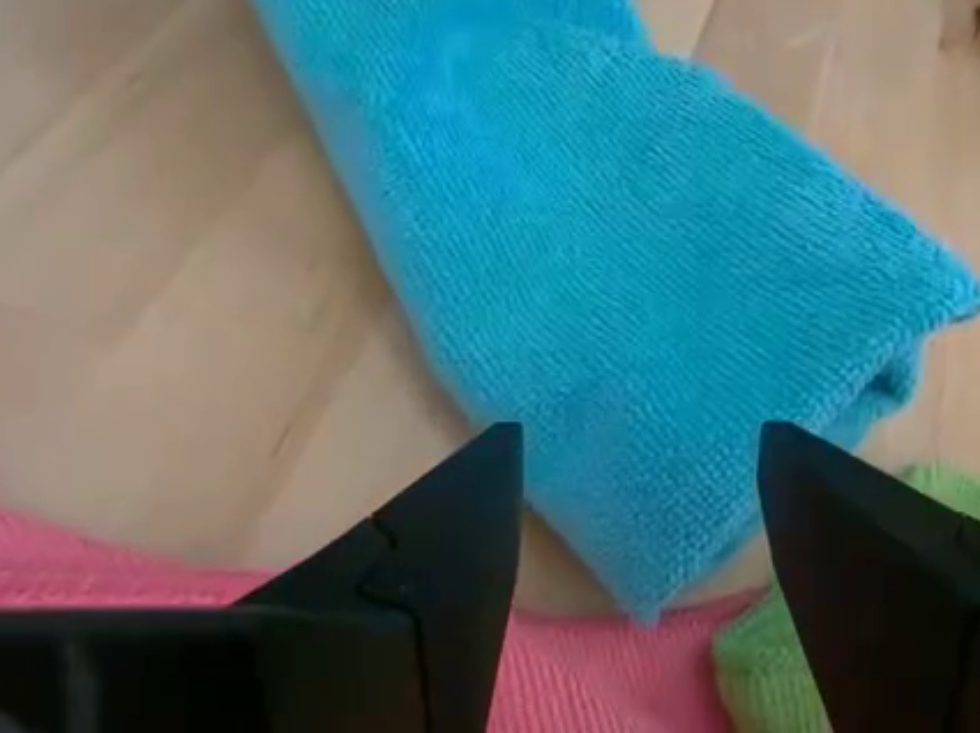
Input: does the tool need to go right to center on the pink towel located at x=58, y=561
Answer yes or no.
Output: No.
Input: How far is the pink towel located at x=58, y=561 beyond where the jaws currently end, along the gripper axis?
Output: 14 millimetres.
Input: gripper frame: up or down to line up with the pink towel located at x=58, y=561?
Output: Down.
